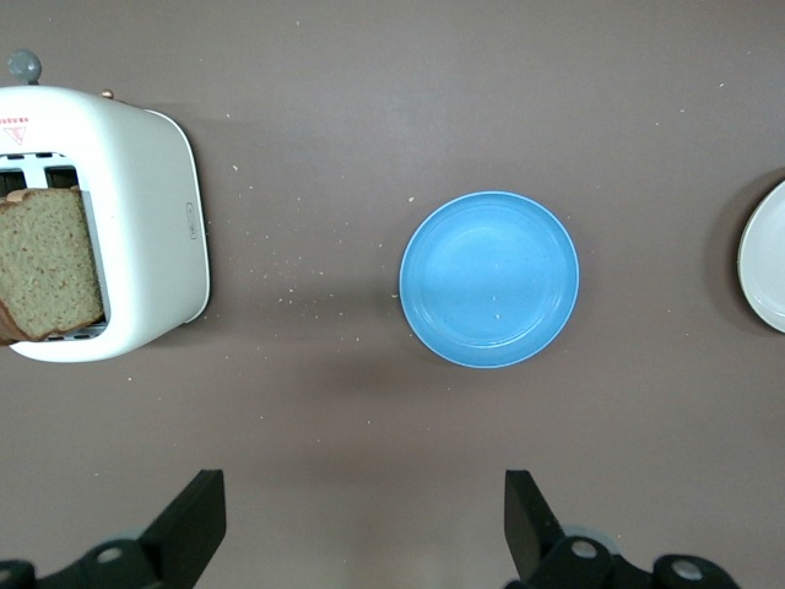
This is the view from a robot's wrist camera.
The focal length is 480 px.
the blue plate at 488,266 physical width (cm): 20
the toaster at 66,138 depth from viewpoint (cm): 36
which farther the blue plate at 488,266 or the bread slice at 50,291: blue plate
